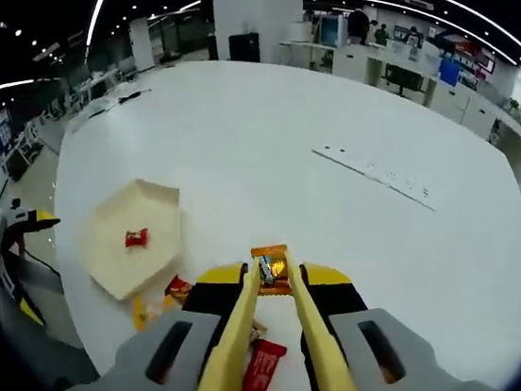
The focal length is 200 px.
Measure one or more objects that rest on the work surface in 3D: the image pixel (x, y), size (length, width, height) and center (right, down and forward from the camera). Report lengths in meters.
- red candy bar: [140, 238], [0.044, 0.021, 0.021], [-0.196, 0.076, 0.271] m

